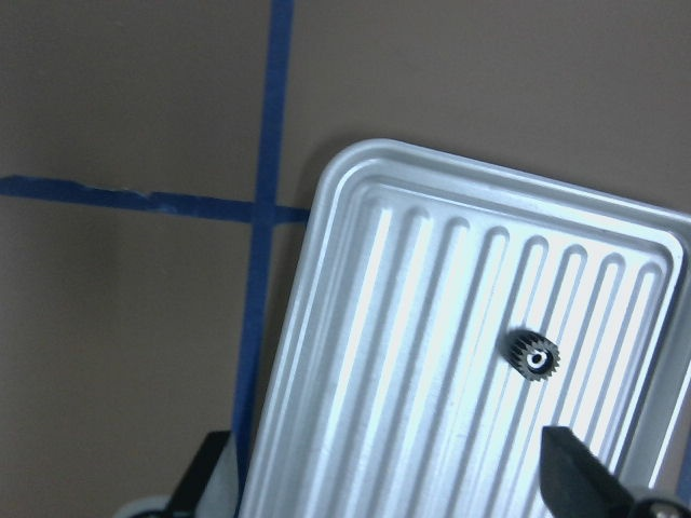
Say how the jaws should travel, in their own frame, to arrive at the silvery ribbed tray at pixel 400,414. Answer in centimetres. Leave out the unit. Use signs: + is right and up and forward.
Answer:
(1.4, -3.1, 8.9)
